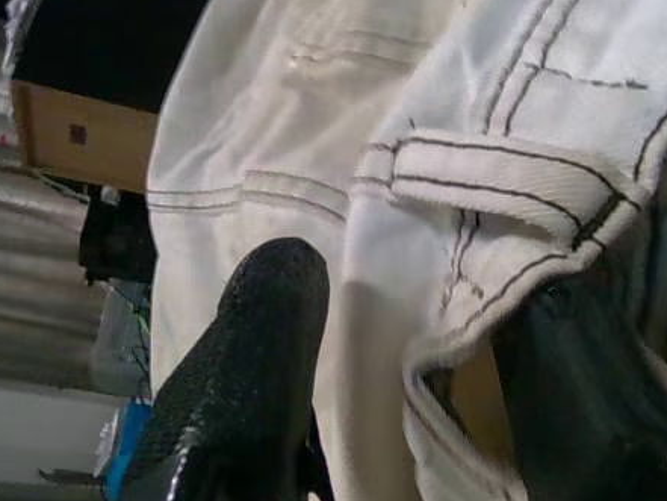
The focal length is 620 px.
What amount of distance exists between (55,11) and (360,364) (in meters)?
0.92

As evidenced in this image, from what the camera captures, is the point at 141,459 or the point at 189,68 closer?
the point at 141,459

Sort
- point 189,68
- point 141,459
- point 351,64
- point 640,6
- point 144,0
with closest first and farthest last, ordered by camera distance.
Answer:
point 141,459, point 640,6, point 351,64, point 189,68, point 144,0

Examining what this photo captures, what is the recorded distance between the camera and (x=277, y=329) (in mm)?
73

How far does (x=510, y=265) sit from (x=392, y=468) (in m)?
0.04

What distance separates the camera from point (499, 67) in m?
0.10

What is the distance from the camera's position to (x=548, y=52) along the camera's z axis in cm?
9.8

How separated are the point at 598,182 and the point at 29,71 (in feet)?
2.96

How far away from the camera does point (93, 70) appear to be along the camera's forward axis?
0.85 meters

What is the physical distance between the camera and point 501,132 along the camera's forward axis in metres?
0.10

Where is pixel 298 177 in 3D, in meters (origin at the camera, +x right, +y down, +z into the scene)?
(-0.010, -0.021, 0.178)

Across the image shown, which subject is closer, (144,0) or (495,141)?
(495,141)

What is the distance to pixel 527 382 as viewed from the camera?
75 mm

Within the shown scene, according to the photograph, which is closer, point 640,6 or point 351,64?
point 640,6

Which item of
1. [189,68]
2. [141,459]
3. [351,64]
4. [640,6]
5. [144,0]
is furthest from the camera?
[144,0]

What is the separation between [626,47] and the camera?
0.09 metres

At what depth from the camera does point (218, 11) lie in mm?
345

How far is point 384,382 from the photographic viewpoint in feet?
0.34

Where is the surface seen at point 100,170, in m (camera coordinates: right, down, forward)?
(-0.348, -0.120, 0.930)

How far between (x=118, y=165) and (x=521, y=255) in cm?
91.8

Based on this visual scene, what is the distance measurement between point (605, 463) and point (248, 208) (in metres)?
0.15

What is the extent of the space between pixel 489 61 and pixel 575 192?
39 millimetres

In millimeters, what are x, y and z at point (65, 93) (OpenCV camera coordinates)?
(-359, -211, 831)
